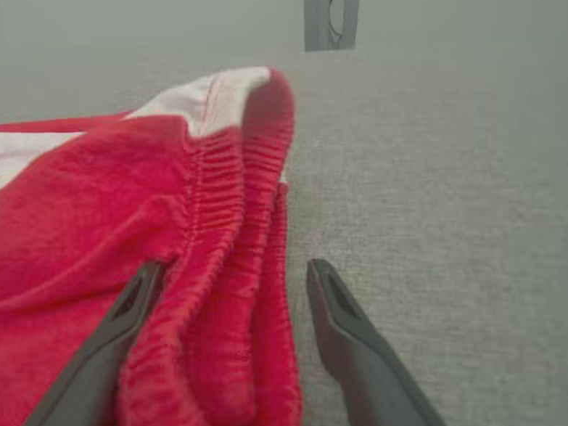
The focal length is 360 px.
Question: Which has the larger depth value, the spot at (482, 341) or the spot at (484, 131)?
Answer: the spot at (484, 131)

Question: How far does the camera sit from the spot at (99, 1) (inches)? Round it.
Answer: approx. 20 inches

Question: What's the distance from my viewpoint to the spot at (237, 387) (inches)? Round it.
Answer: approx. 3 inches

Question: Does the spot at (3, 279) appear closer to the camera than the spot at (531, 120) in this picture? True or false?
Answer: true

Question: What distance is the spot at (157, 347) from the camera at (inches)? Round it.
Answer: approx. 3 inches

